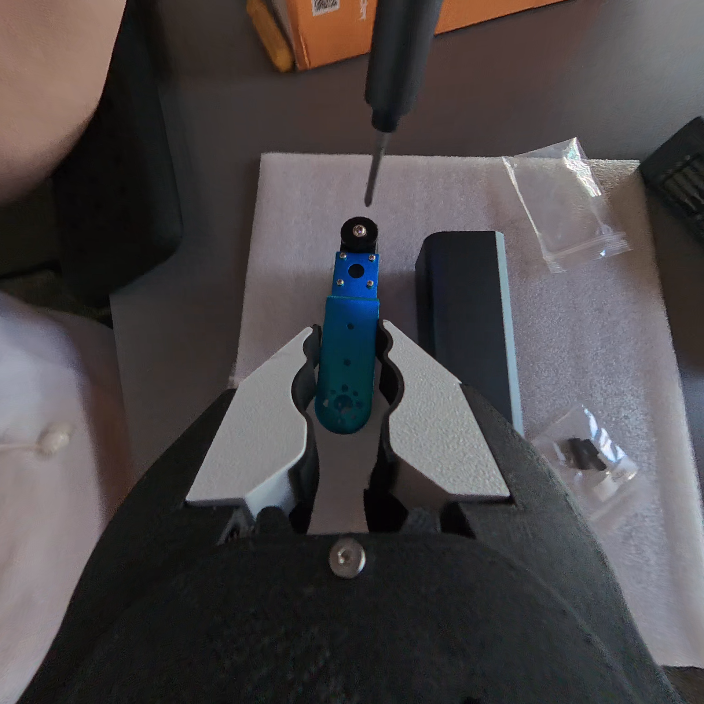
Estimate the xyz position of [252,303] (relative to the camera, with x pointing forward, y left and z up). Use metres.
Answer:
(0.204, 0.069, 0.034)

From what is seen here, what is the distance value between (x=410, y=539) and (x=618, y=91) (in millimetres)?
358

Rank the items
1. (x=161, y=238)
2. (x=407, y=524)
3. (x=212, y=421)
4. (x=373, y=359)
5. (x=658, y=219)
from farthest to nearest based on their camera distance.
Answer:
1. (x=658, y=219)
2. (x=161, y=238)
3. (x=373, y=359)
4. (x=212, y=421)
5. (x=407, y=524)

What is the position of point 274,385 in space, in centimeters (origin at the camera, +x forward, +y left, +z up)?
(9.5, 2.5, -1.1)

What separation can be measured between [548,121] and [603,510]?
0.28 meters

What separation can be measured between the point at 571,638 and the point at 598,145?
0.31 metres

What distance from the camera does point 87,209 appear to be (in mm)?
199

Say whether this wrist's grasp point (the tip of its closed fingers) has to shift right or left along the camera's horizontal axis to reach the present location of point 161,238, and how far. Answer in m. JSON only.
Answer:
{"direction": "left", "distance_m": 0.120}

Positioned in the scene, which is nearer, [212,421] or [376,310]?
[212,421]

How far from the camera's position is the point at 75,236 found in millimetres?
198

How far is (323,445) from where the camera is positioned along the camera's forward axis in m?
0.18

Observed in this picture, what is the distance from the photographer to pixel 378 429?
0.18m

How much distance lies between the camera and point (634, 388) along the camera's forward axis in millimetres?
185

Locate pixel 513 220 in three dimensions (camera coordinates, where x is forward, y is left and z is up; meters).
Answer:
(0.209, -0.114, 0.093)

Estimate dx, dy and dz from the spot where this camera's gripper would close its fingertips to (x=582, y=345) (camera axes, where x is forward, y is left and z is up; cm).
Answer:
(3.7, -15.1, -0.9)

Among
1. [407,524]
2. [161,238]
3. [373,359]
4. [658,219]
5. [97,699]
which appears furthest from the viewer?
[658,219]

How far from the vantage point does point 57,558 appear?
0.17 meters

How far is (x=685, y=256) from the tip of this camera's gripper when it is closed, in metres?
0.24

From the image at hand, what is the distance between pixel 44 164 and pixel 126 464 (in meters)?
0.22

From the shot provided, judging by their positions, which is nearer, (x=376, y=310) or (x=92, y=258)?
(x=376, y=310)

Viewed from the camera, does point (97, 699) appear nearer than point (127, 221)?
Yes

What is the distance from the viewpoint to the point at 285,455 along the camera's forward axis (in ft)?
0.24

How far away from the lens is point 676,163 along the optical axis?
0.642ft

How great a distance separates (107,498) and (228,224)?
0.20 meters

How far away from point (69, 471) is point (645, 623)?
0.34 meters

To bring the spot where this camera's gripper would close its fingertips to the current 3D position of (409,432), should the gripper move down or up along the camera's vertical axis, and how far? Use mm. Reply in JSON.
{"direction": "down", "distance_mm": 34}

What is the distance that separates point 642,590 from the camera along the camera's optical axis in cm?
16.3
